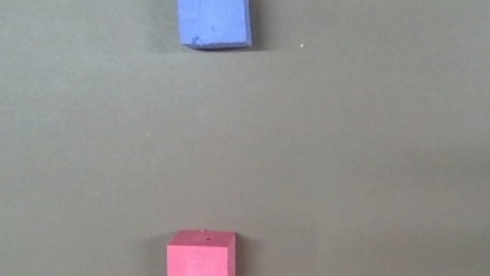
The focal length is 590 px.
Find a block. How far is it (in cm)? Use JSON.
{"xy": [214, 3], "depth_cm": 53.0}
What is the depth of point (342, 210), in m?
0.626
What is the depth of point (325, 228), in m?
0.629
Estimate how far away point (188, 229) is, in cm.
62.8
